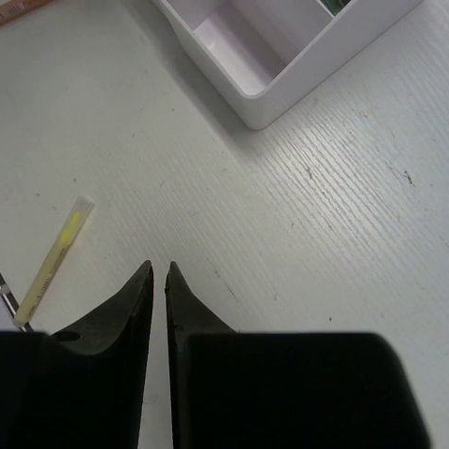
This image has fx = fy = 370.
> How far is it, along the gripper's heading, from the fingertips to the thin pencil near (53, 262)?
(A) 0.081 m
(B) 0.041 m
(A)
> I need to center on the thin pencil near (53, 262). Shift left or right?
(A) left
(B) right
(A)
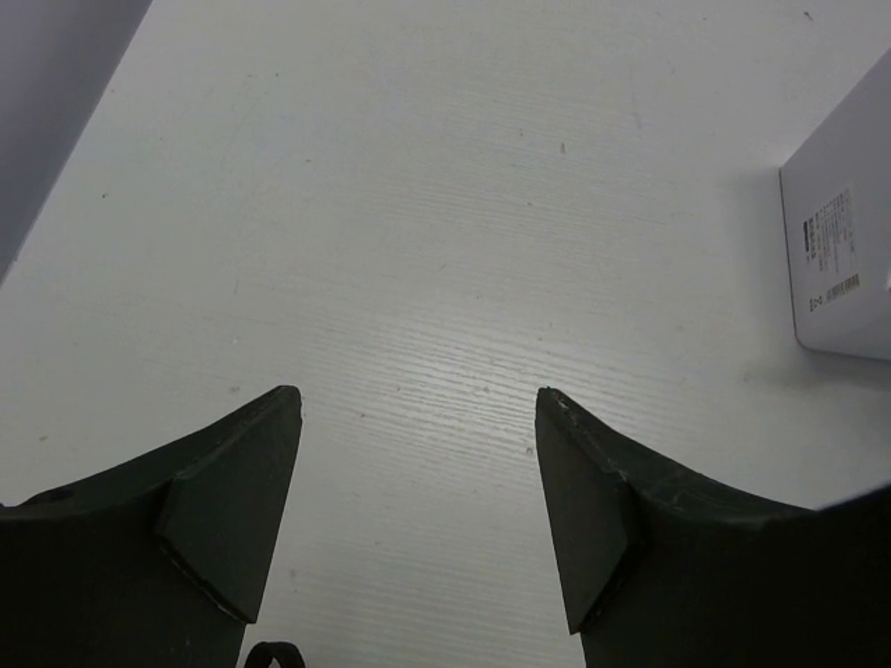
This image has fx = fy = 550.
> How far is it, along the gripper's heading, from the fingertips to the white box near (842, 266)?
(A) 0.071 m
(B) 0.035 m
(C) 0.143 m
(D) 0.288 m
(C)
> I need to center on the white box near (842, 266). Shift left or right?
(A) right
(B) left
(A)
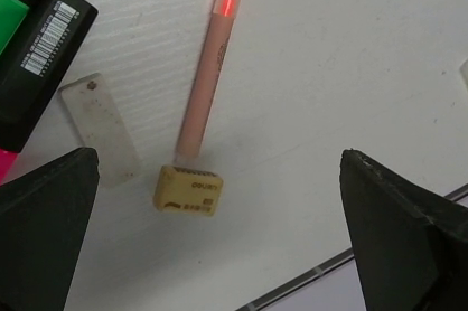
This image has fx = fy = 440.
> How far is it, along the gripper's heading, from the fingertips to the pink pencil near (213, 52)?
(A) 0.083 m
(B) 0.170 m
(A)
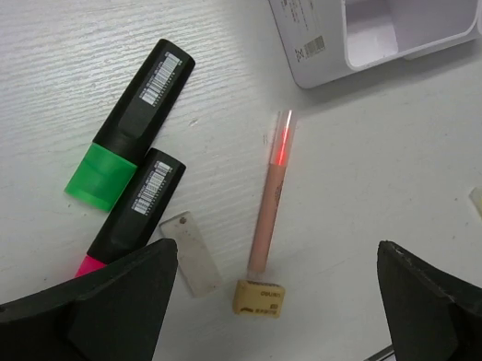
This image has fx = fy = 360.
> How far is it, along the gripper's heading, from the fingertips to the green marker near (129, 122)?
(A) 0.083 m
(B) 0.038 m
(A)
